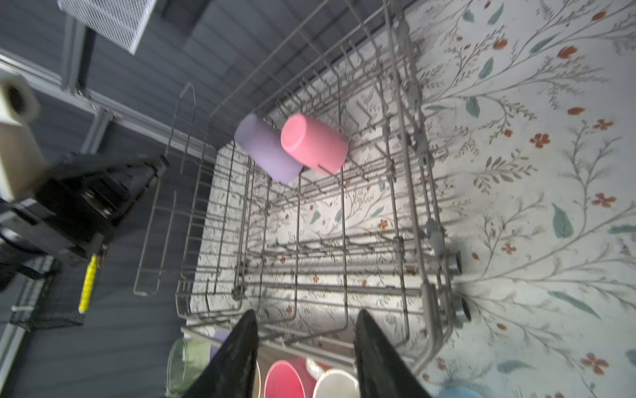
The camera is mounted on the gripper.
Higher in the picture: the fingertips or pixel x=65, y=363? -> the fingertips
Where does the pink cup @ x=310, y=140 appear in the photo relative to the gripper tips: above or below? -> above
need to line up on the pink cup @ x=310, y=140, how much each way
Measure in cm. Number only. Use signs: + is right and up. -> [1.0, 0.3]
